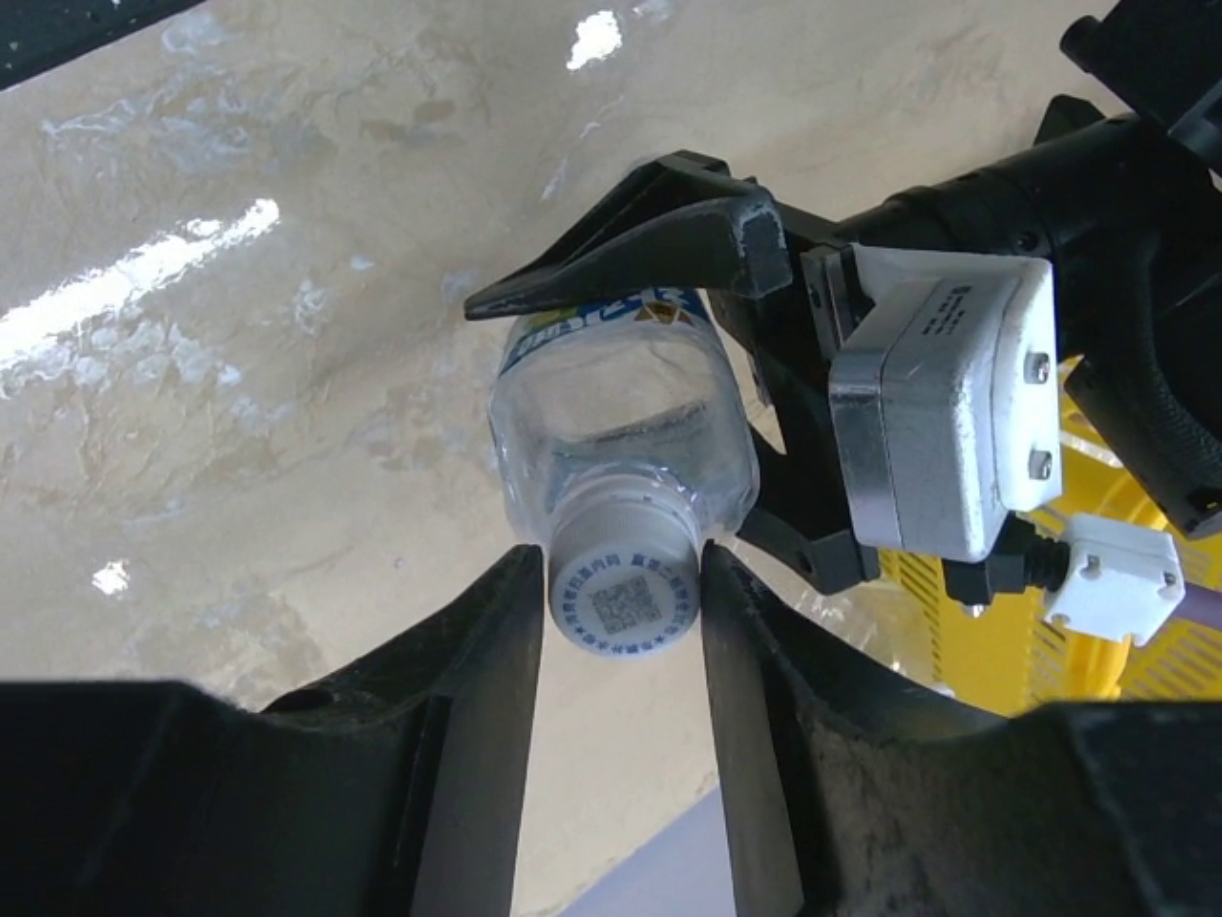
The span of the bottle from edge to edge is 2.4 inches.
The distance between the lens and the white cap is 5.5 inches.
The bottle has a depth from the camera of 6.5 inches.
